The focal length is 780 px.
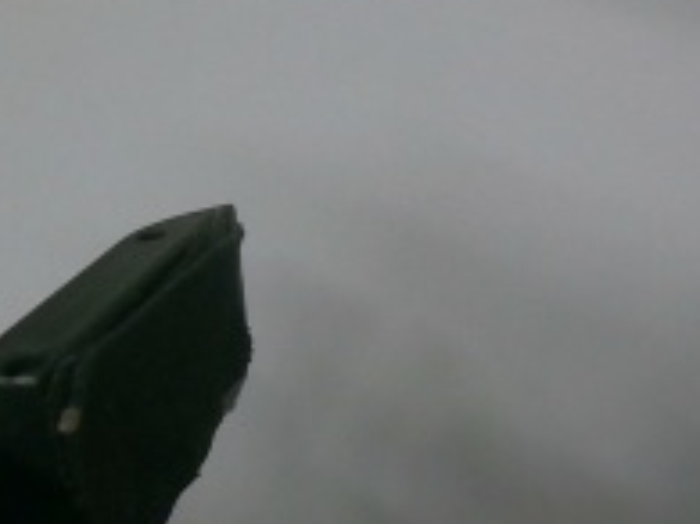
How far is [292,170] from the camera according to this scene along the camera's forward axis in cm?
15.4

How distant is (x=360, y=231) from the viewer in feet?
0.473

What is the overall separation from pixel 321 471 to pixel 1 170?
0.090m

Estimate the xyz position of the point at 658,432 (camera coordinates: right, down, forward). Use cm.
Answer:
(4.8, 2.7, 11.7)

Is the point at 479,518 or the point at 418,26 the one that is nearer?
the point at 479,518

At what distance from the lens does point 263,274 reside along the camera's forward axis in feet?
0.469

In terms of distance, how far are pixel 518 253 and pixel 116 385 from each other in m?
0.085

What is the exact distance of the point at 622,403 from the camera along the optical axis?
0.394 ft

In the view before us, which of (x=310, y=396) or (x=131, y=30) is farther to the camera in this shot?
(x=131, y=30)

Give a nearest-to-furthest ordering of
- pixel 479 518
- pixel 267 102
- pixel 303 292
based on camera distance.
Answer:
pixel 479 518 → pixel 303 292 → pixel 267 102

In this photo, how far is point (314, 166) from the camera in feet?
0.503

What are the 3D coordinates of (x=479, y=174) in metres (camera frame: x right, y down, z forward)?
(0.025, -0.017, 0.146)

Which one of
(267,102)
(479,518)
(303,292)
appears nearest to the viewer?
(479,518)

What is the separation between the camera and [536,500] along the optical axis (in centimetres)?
11.6

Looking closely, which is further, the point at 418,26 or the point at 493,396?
the point at 418,26

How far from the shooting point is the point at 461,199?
0.473 feet

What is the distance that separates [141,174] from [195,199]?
0.51 inches

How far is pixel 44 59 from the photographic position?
179 millimetres

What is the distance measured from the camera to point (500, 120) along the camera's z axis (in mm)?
152

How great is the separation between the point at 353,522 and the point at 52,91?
0.111 metres

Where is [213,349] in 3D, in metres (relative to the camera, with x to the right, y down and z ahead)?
(-0.013, 0.009, 0.082)

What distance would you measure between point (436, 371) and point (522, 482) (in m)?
0.022

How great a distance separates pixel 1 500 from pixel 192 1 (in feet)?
0.459
